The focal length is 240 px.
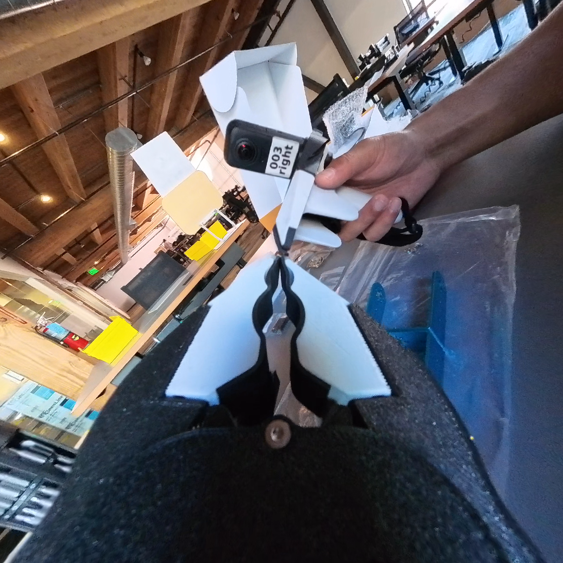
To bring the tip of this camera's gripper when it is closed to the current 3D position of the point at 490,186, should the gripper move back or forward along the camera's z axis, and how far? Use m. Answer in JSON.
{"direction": "forward", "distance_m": 0.100}

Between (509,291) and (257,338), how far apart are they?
19.4 centimetres

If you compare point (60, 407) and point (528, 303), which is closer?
point (528, 303)

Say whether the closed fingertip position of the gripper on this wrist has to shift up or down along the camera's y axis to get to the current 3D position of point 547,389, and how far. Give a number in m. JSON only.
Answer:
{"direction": "down", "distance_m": 0.071}

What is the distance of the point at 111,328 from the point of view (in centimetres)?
118.5

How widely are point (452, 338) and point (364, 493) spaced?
0.17 metres

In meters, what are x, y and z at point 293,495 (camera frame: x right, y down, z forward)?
(0.002, 0.039, 0.043)

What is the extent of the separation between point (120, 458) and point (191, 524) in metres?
0.02

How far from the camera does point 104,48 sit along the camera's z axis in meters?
3.21

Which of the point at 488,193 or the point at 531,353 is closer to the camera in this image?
the point at 531,353

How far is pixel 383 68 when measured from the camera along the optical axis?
2.11 m

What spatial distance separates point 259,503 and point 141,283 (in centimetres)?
217.7

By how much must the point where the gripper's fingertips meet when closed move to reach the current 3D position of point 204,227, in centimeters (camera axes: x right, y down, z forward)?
(-43.7, -29.3, 118.4)

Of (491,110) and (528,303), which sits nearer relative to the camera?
(528,303)

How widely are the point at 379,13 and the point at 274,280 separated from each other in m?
6.83

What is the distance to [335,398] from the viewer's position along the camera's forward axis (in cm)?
6.4

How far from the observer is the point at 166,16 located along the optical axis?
9.025 ft

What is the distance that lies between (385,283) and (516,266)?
0.10 meters

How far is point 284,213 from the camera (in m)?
0.16

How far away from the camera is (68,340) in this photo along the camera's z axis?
203.5 centimetres

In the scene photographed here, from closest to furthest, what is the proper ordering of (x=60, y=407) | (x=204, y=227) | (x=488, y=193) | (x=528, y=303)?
(x=528, y=303)
(x=488, y=193)
(x=204, y=227)
(x=60, y=407)

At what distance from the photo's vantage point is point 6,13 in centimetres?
165.5

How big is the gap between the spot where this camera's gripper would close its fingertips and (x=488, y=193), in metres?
0.25

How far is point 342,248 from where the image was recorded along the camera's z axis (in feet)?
1.25

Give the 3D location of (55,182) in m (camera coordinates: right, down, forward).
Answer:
(-4.635, -2.028, 4.839)

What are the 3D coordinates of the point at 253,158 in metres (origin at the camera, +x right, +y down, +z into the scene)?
(-0.030, -0.135, 0.258)

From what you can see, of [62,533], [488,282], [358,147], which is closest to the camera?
[62,533]
